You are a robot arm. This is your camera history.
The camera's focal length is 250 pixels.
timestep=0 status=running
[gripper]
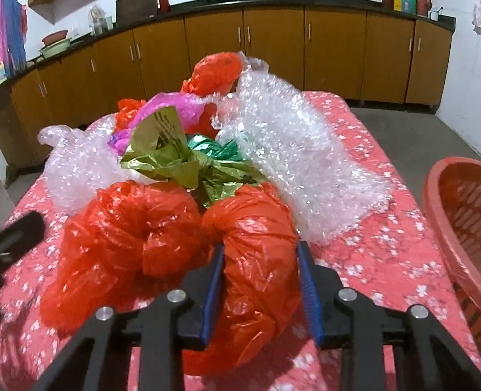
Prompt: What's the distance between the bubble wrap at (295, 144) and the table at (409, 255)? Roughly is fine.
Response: around 13 cm

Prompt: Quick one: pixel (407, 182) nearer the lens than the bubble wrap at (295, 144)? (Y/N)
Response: N

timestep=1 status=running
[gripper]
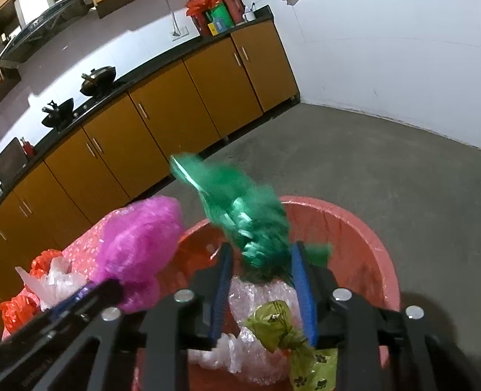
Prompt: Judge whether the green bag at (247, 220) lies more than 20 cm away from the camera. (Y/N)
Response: N

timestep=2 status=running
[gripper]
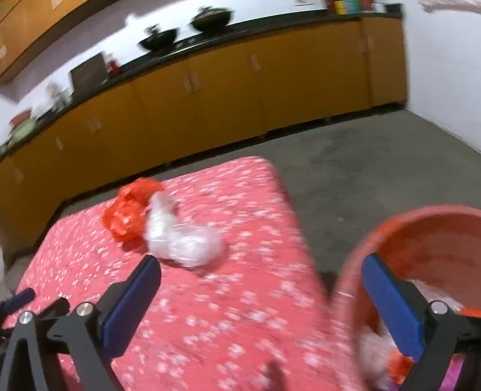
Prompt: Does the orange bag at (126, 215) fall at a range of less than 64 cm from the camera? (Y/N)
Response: Y

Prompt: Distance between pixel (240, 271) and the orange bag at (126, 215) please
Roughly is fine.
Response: around 18 cm

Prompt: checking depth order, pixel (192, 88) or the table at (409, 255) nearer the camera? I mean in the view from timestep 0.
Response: the table at (409, 255)

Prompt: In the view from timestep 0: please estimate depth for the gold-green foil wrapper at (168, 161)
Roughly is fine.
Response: around 17 cm

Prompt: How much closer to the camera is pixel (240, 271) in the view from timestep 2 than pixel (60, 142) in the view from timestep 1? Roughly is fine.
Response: 102 cm

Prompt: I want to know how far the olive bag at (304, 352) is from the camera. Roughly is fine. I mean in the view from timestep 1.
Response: around 24 cm

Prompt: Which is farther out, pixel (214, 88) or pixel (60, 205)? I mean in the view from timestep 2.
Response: pixel (60, 205)

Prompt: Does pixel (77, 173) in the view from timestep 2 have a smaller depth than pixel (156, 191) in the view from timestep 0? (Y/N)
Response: N

